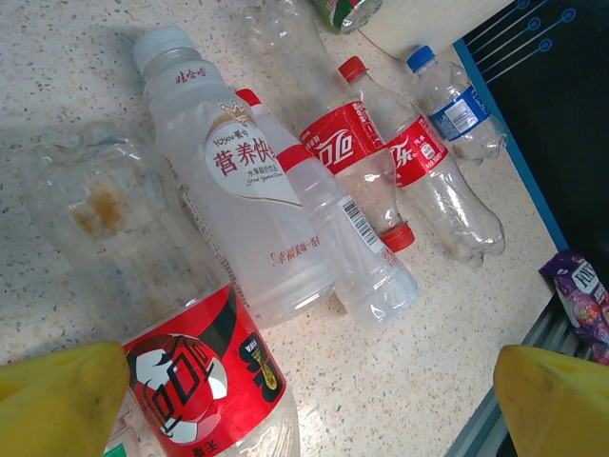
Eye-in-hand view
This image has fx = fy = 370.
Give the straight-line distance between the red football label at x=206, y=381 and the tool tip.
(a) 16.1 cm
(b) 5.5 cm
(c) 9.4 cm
c
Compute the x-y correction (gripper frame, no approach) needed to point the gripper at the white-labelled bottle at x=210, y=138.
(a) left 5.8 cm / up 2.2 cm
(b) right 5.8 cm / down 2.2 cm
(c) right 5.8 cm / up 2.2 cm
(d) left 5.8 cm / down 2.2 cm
a
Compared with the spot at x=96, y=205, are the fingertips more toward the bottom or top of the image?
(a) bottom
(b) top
a
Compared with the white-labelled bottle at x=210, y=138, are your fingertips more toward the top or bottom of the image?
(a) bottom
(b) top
a
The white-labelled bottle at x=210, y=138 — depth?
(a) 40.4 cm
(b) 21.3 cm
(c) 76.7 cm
b
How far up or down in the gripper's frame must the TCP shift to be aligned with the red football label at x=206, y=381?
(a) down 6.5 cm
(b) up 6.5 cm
a
